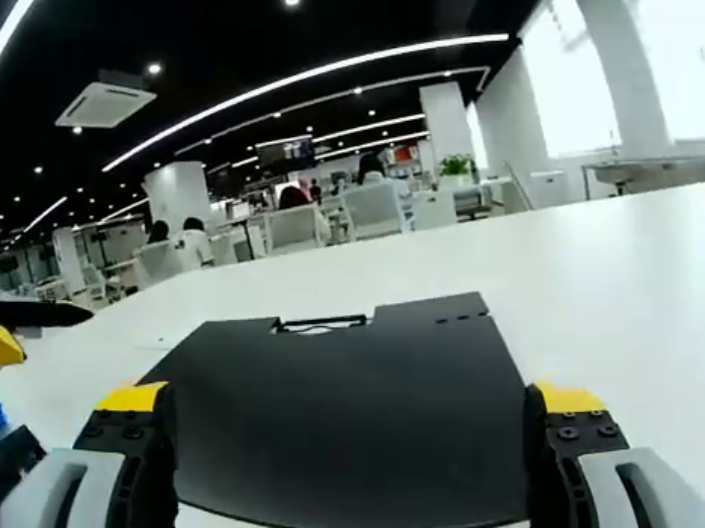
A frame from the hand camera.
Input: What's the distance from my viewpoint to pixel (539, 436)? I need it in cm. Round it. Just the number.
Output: 8
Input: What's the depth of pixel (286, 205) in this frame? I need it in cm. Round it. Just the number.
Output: 262
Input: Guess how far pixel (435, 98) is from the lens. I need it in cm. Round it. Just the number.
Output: 536
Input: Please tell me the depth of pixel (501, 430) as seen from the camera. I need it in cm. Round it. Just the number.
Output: 14
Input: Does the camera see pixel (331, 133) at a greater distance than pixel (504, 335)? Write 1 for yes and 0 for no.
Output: 1
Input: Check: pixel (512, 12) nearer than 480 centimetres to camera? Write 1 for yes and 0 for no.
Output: 1
